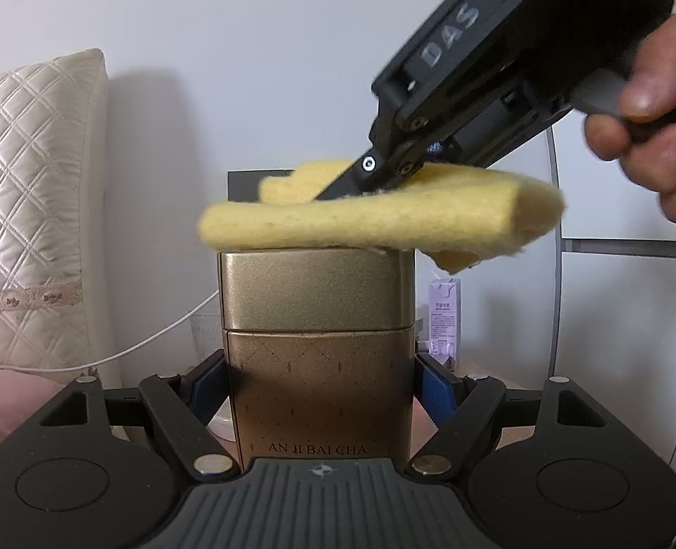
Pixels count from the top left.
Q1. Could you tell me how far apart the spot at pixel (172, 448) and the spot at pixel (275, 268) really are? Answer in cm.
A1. My estimate is 6.5 cm.

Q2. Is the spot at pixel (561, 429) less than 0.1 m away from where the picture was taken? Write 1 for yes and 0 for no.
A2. 1

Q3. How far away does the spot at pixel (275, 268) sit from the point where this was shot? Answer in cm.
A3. It's about 11.6 cm away.

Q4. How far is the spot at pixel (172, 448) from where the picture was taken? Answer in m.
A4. The camera is 0.065 m from the spot at pixel (172, 448).

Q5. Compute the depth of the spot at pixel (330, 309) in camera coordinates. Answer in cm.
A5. Estimated at 11.6 cm.

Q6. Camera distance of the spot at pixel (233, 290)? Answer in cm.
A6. Around 11.8 cm.

